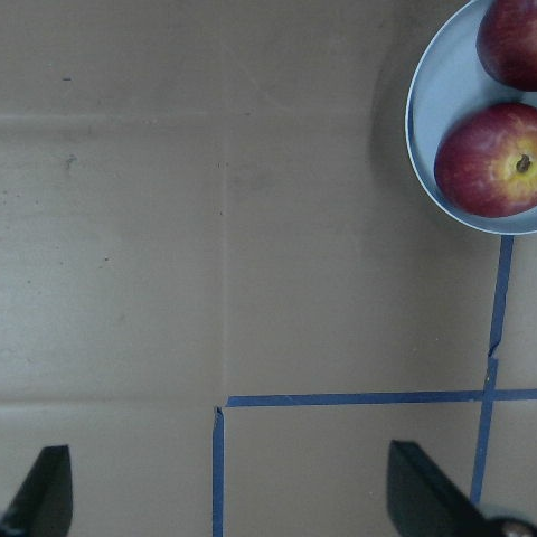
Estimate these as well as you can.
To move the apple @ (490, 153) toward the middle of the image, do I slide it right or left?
Left

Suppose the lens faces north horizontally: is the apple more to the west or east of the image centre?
East

